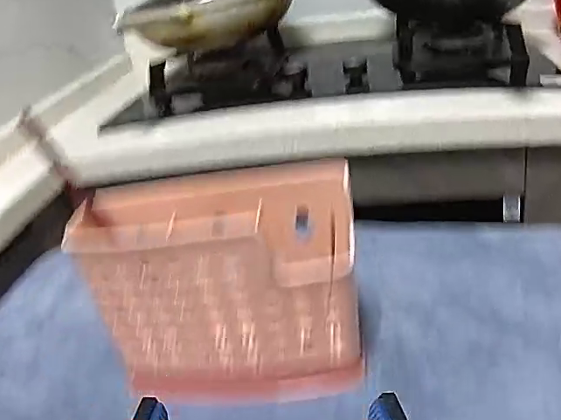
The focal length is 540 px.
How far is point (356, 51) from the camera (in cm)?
95.8
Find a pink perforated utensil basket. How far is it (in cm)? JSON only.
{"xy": [222, 285], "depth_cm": 33.6}
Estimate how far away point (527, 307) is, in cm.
41.4
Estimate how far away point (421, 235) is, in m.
0.530
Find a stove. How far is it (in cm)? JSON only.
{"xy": [256, 72], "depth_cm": 92.8}
